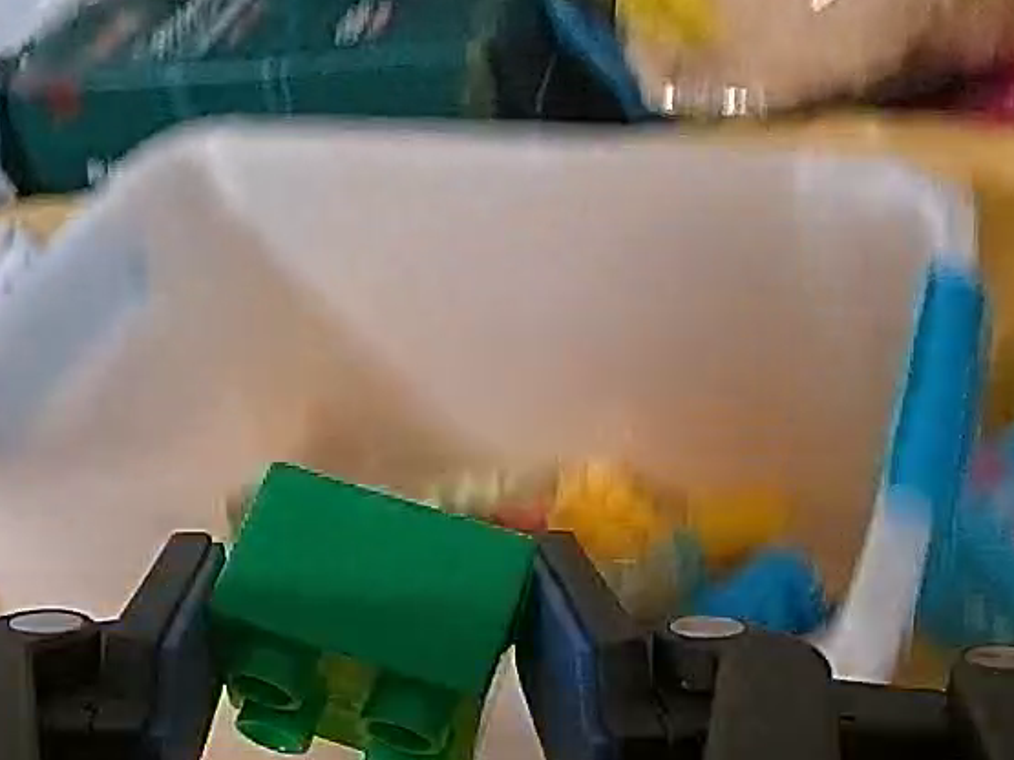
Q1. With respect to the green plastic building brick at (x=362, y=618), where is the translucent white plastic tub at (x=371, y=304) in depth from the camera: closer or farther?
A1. farther

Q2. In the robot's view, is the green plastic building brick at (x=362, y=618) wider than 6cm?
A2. no

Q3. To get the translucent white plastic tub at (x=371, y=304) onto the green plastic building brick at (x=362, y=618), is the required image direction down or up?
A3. down

